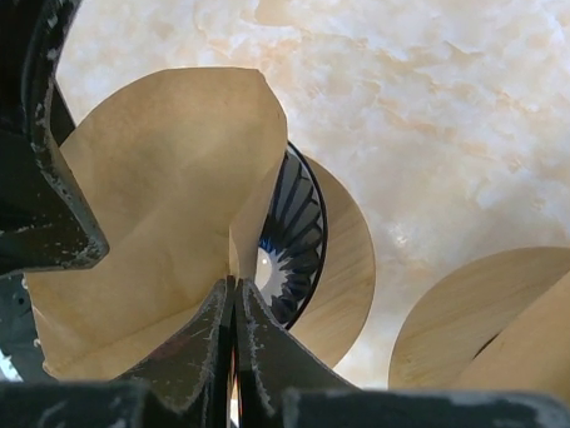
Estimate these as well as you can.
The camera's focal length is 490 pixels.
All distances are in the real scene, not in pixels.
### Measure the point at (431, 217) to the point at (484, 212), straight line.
0.034 m

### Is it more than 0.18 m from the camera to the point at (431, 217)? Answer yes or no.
Yes

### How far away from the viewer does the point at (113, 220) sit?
0.183 m

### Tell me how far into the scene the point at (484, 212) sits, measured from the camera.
0.338 m

